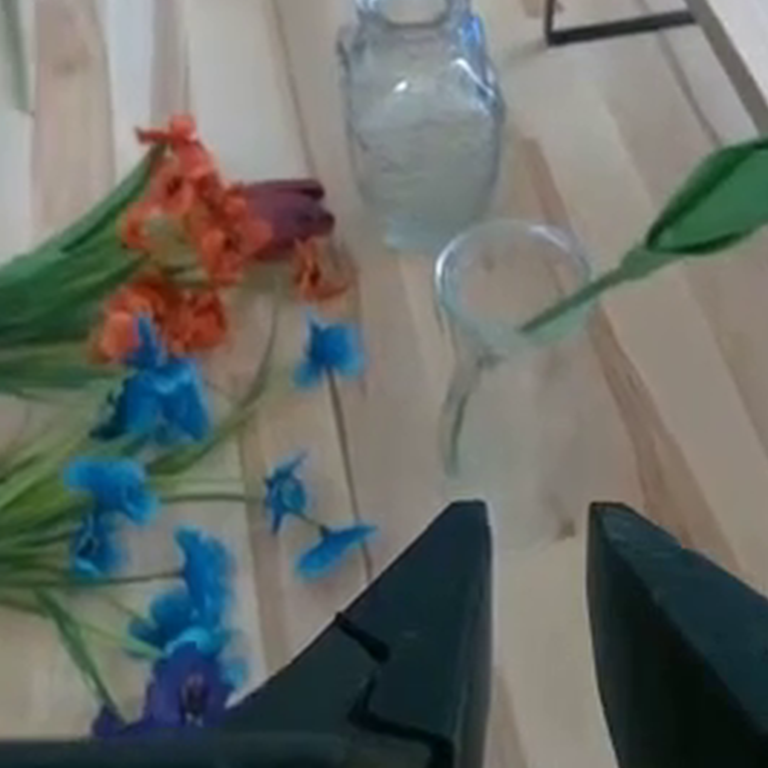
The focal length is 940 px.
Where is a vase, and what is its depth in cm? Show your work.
Pixel: (425, 108)
Opposite edges: (348, 114), (500, 98)
Size in pixels = sqrt((500 - 348)^2 + (114 - 98)^2) = 153 px
Real size: about 6.3 cm
Distance from the camera = focal length * real size / size in pixels = 940 * 6.3 / 153 = 38.7 cm
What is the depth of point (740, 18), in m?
0.324
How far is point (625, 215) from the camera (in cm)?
47.0
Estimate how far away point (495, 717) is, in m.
0.343
